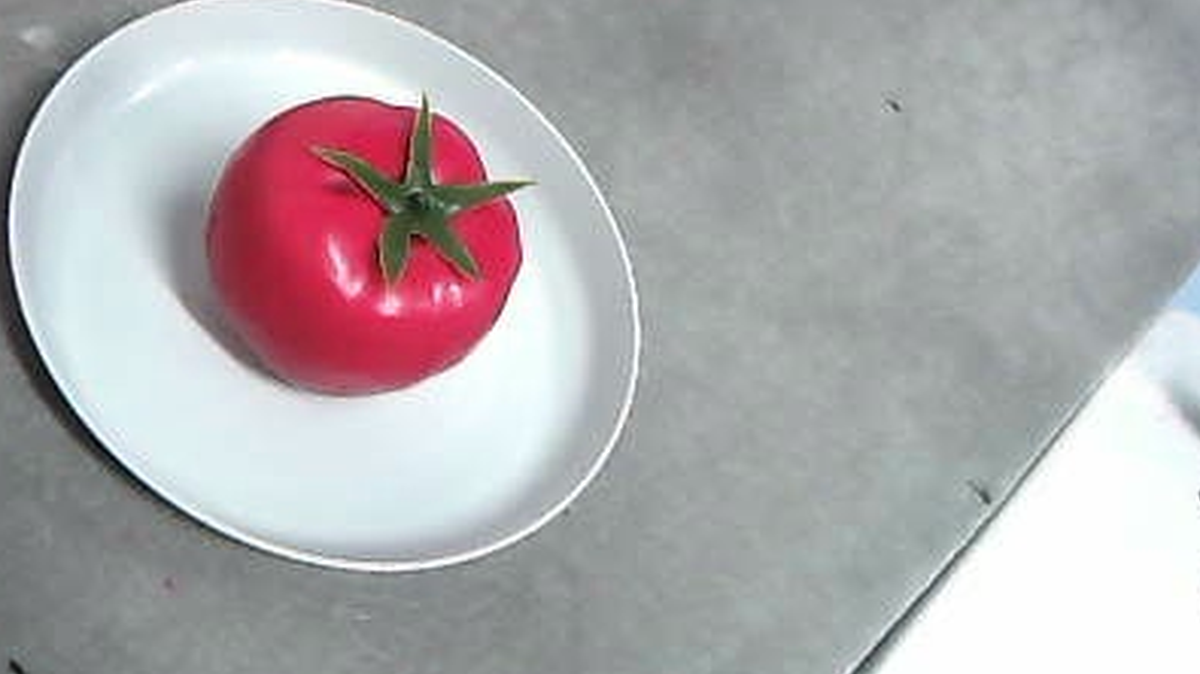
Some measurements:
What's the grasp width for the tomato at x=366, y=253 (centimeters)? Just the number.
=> 8.3
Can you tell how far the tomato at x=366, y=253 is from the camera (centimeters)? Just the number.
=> 34.8
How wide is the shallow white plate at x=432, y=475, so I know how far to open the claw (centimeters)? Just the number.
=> 18.7
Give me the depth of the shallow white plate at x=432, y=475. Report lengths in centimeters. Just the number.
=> 39.5
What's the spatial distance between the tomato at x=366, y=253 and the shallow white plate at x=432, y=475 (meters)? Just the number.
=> 0.076
